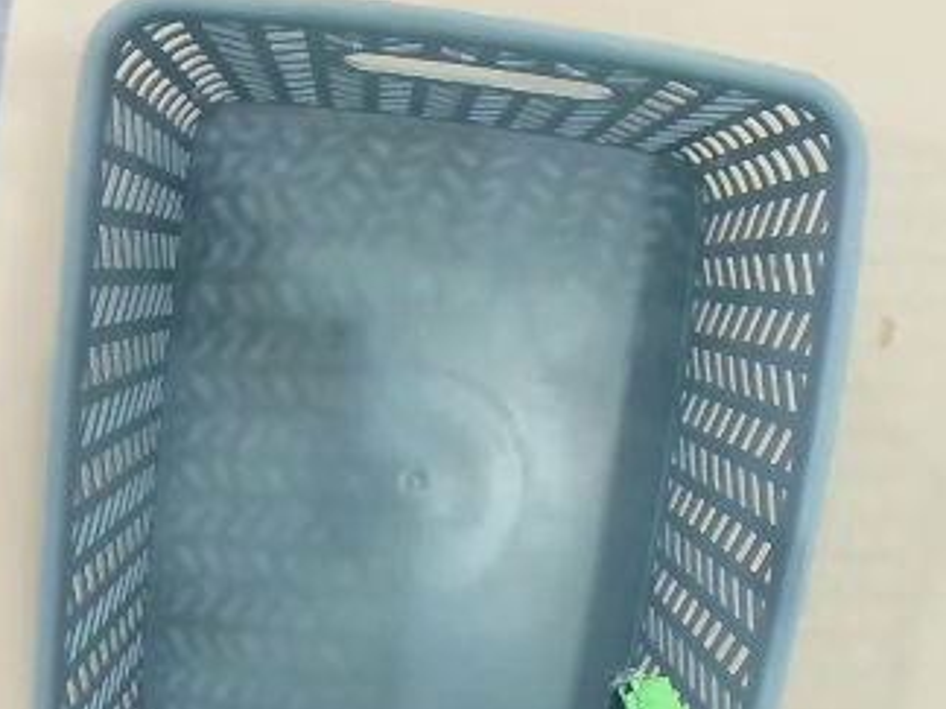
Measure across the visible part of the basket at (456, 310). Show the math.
True span ≈ 22.0 cm
Edge pixels: (55, 468), (808, 543)
Span in the image = √((808 − 55)² + (543 − 468)²) = 757 px
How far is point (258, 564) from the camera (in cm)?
41.8
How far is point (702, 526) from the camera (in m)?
0.36
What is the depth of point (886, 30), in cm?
38.3
